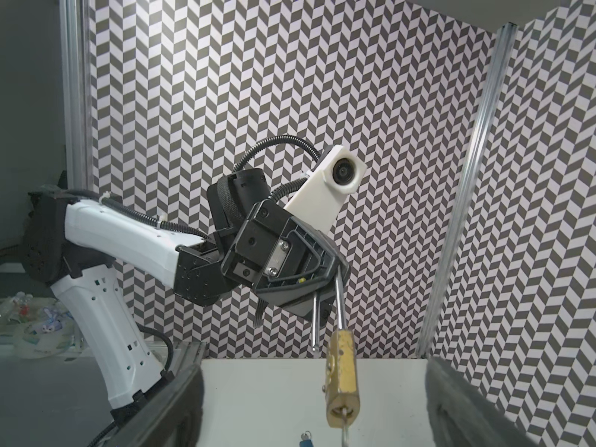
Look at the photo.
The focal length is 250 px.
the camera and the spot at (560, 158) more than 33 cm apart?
Yes
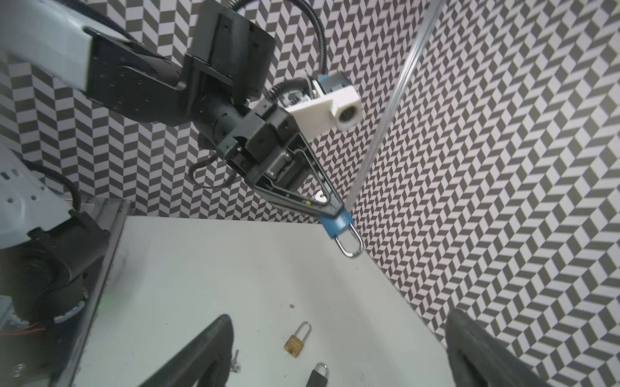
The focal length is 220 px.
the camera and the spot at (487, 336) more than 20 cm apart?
No
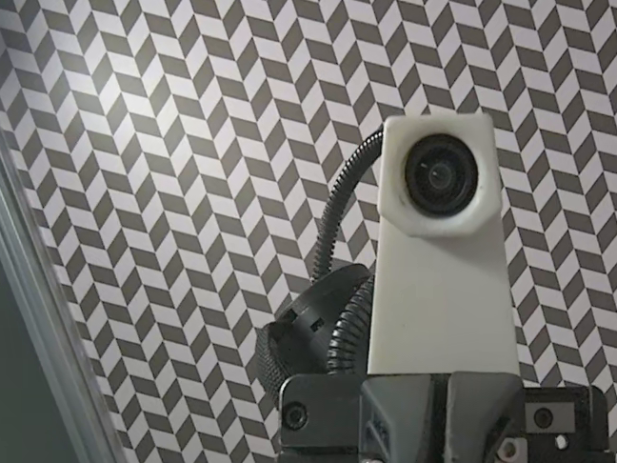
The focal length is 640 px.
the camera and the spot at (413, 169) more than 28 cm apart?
No
